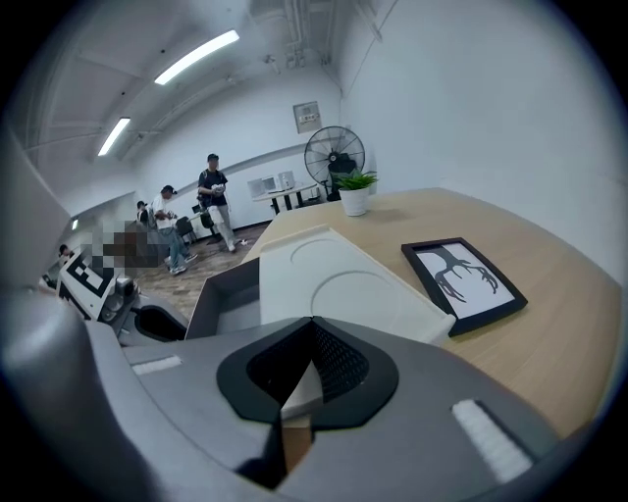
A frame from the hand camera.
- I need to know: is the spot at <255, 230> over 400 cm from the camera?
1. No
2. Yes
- 1.
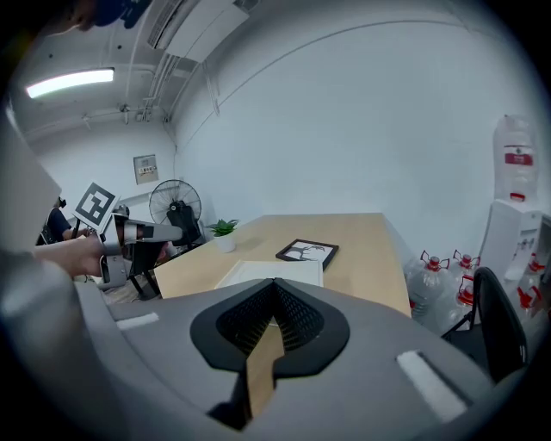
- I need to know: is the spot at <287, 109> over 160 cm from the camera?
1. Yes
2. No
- 2.
